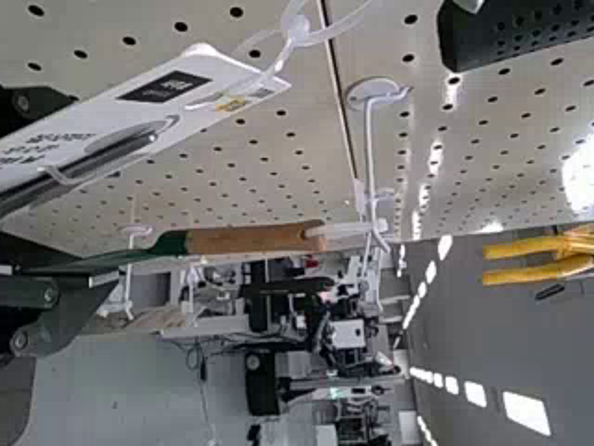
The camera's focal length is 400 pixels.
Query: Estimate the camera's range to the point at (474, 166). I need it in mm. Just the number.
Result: 381
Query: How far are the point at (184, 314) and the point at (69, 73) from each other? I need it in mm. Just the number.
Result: 418
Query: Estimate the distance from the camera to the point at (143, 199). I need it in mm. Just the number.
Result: 389
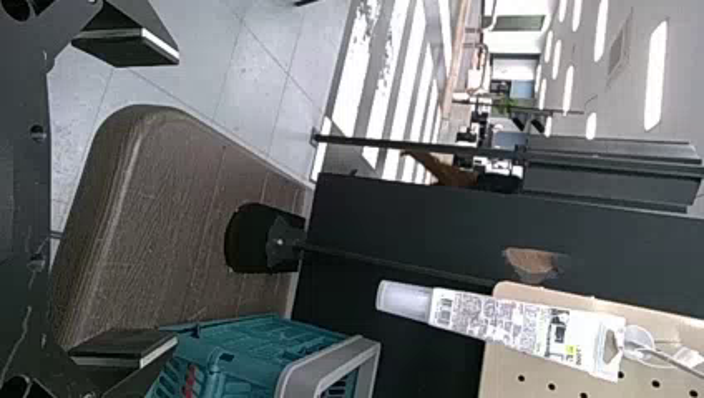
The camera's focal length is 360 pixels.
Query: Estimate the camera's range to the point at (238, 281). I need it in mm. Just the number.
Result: 404
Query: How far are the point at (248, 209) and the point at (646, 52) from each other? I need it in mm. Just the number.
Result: 4895
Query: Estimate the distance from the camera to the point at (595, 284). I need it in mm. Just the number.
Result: 403
